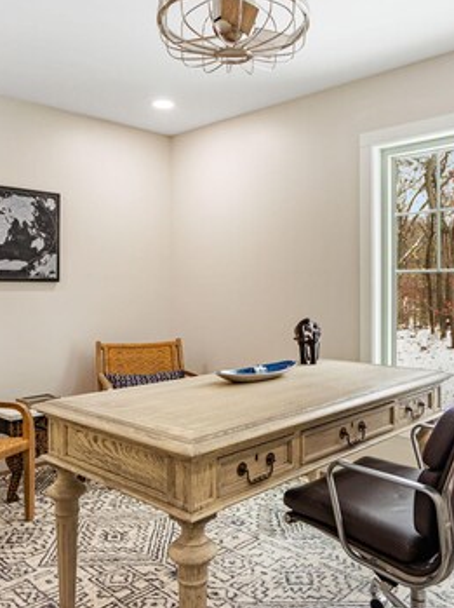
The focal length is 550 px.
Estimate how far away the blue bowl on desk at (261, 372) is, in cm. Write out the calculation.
Edges: (219, 376), (296, 364)
Real size: about 32.7 cm
Apparent size = sqrt((296 - 219)^2 + (376 - 364)^2) = 78 px
Depth = focal length * real size / apparent size = 550 * 32.7 / 78 = 230.6 cm
